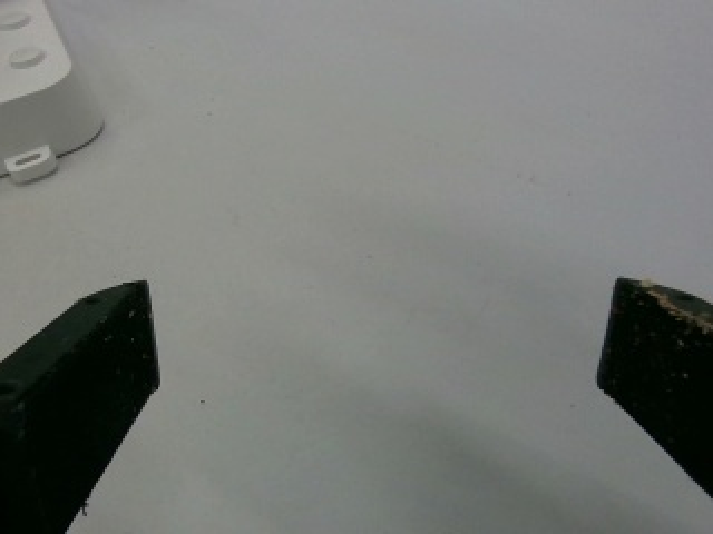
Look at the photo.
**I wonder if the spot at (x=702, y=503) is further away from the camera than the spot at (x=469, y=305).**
no

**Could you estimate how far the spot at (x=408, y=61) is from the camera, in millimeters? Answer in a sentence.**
The spot at (x=408, y=61) is at a depth of 251 mm.

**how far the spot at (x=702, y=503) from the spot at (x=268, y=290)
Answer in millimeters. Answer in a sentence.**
From the spot at (x=702, y=503) to the spot at (x=268, y=290) it is 132 mm.

